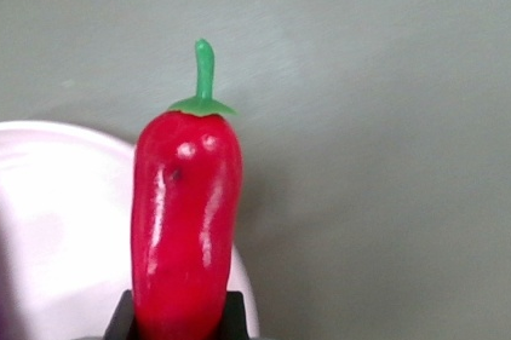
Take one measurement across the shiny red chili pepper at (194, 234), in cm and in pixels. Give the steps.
Actual span ≈ 2.9 cm
Opposite edges: (131, 231), (233, 236)
Span in the image = √((233 − 131)² + (236 − 231)²) = 102 px
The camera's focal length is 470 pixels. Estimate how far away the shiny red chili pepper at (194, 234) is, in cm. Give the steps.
Depth = focal length × actual span ÷ span in the image = 470 × 2.9 ÷ 102 = 13.4 cm
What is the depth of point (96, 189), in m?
0.215
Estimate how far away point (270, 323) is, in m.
0.225
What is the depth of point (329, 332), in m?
0.224
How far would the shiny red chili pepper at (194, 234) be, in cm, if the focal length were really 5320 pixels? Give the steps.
Depth = focal length × actual span ÷ span in the image = 5320 × 2.9 ÷ 102 = 151.3 cm
